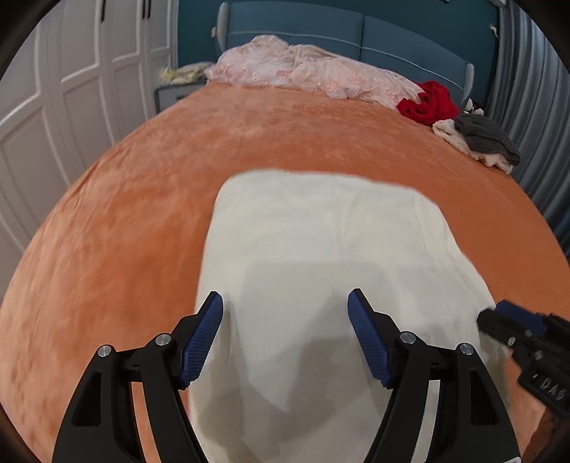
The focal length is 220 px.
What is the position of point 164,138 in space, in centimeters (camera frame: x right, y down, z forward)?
(-28.3, -23.7, 41.8)

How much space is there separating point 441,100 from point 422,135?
0.504 m

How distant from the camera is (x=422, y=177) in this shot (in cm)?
40.6

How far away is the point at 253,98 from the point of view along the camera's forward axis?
2.269 feet

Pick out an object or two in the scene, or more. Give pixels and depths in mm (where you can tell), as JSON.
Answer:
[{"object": "big bed", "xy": [149, 220], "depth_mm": 248}, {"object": "cream towel", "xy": [452, 136], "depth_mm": 690}, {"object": "blue headboard", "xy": [391, 47]}, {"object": "red cloth", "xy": [429, 104], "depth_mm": 805}, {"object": "pink lacy blanket", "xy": [306, 70], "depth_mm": 820}, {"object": "cream puffy coat", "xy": [320, 249], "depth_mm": 159}]

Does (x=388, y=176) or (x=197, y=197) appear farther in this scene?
(x=388, y=176)

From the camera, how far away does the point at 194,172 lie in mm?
328

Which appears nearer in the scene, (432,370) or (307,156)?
(432,370)

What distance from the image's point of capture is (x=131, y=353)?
0.064 metres

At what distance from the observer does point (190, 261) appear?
8.59 inches

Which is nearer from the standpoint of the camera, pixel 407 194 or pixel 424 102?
pixel 407 194

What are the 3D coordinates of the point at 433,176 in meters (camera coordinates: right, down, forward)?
(0.349, -0.152, 0.422)

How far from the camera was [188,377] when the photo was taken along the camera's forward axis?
5.9cm

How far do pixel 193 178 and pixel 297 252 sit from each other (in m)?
0.244

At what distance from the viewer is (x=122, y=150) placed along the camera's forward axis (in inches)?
14.85

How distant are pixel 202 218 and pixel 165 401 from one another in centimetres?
24.2

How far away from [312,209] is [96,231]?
290mm

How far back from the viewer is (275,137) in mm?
440
